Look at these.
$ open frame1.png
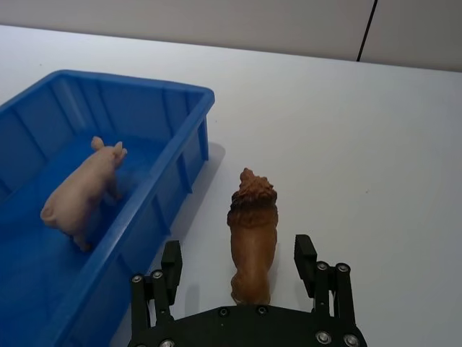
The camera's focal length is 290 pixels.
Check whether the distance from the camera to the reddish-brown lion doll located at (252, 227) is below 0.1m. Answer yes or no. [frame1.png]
No

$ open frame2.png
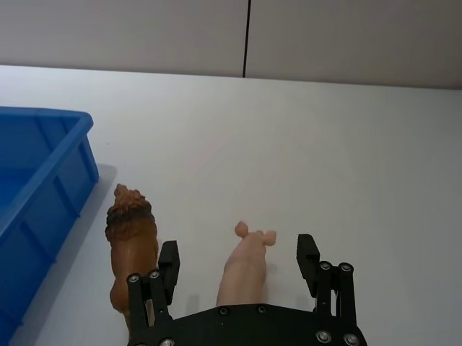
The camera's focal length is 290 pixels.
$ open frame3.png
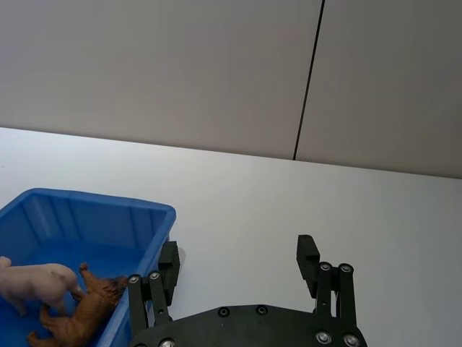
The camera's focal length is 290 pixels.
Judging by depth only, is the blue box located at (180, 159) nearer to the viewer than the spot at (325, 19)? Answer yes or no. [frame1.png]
Yes

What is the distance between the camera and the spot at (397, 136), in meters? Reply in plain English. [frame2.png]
Maybe 0.396m.

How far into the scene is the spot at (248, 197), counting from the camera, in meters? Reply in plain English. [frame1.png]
It's roughly 0.178m from the lens.

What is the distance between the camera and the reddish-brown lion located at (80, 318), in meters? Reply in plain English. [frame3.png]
The depth is 0.247m.

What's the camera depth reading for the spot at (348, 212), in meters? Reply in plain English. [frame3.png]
The camera is 0.434m from the spot at (348, 212).

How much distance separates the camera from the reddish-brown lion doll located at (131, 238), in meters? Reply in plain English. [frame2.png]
Looks like 0.185m.

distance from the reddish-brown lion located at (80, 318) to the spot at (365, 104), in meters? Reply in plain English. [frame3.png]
It comes to 0.502m.

